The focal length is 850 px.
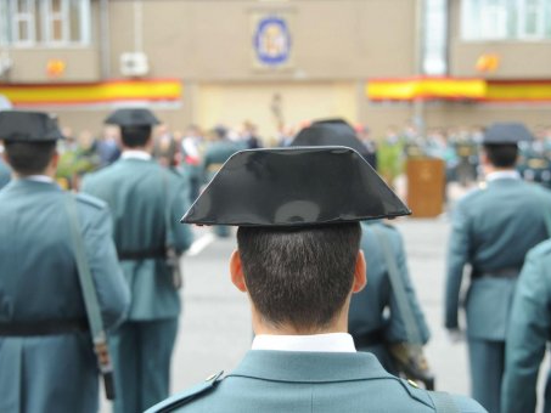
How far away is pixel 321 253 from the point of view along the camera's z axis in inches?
69.4

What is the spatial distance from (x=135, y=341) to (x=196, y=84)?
2759 cm

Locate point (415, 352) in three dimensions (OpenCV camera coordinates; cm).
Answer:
(67, 70, 404)

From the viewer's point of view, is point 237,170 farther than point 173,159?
No

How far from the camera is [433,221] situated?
17.6 m

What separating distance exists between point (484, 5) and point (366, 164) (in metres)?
32.1

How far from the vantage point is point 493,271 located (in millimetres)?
5249

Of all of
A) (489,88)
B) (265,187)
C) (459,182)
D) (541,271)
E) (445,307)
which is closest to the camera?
(265,187)

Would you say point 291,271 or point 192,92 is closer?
point 291,271

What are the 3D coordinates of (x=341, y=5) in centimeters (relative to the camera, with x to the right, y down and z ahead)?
(248, -759, 3188)

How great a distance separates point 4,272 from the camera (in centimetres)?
397

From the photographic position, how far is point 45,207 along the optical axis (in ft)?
13.5

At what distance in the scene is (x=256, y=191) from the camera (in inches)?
69.3

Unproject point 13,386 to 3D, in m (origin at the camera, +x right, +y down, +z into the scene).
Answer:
(-1.23, 0.85, 3.98)

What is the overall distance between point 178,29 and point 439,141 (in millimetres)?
12398

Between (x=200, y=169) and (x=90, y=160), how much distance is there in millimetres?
5291

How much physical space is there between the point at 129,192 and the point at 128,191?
0.04ft

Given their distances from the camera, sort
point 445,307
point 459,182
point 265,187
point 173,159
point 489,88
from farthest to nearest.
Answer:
point 489,88 → point 459,182 → point 173,159 → point 445,307 → point 265,187

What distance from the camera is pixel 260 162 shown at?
1767mm

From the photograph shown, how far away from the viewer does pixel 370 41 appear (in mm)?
32124

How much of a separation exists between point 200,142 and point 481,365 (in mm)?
19414

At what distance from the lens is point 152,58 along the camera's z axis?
108ft

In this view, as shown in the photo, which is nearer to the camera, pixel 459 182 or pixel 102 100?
pixel 459 182
